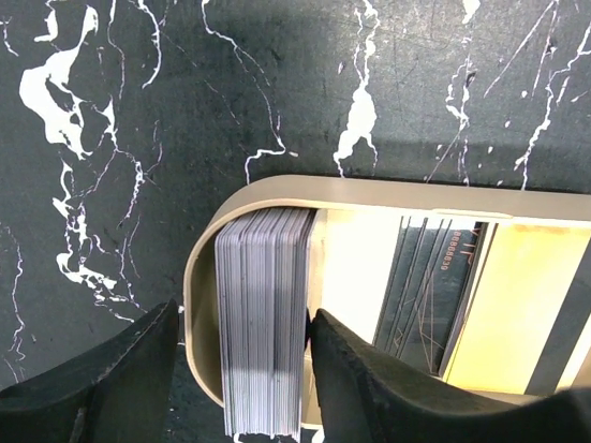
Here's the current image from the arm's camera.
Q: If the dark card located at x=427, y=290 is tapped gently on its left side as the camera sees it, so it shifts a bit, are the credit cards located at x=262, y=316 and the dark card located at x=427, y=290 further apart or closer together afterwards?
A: further apart
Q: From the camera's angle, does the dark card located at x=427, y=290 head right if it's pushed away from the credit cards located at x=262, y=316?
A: yes
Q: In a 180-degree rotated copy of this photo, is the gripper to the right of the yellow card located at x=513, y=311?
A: yes
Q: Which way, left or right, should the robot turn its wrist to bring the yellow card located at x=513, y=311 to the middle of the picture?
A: right
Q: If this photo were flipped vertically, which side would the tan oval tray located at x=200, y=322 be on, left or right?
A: left
